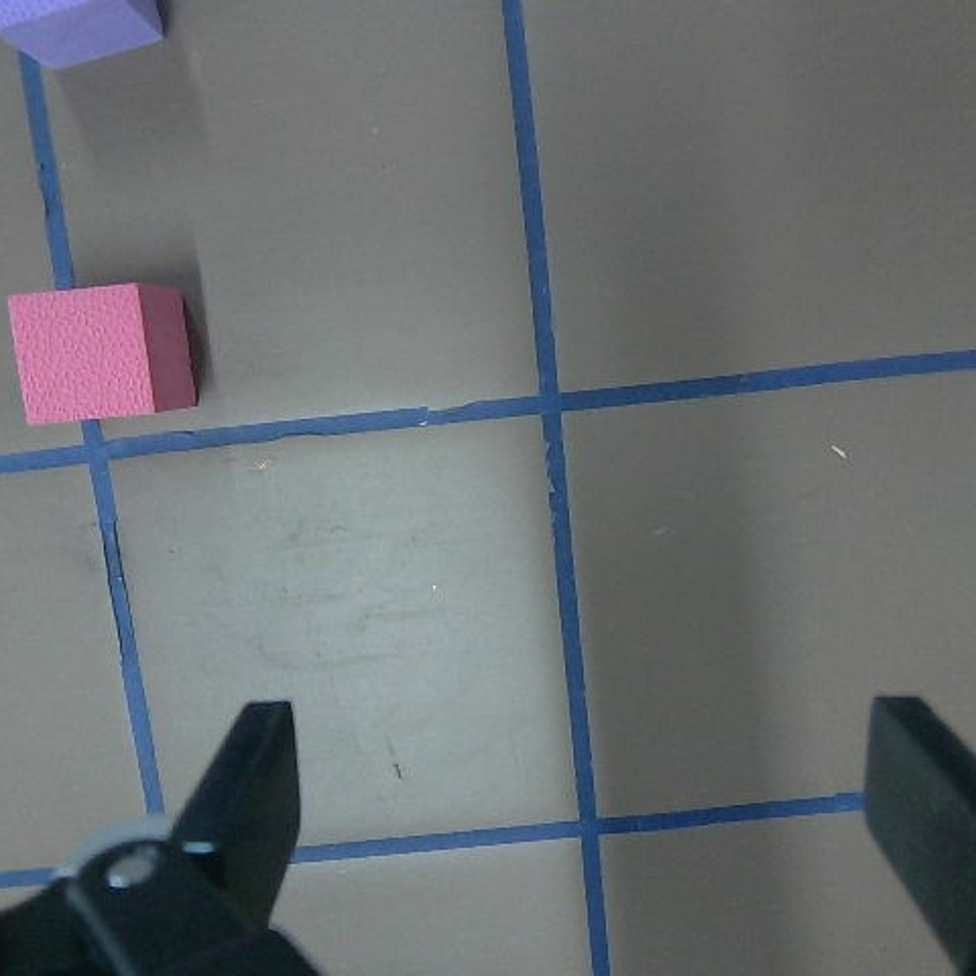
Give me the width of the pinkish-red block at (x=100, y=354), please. My estimate is 8 centimetres.
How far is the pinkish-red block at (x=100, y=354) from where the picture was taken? Its depth is about 43 centimetres.
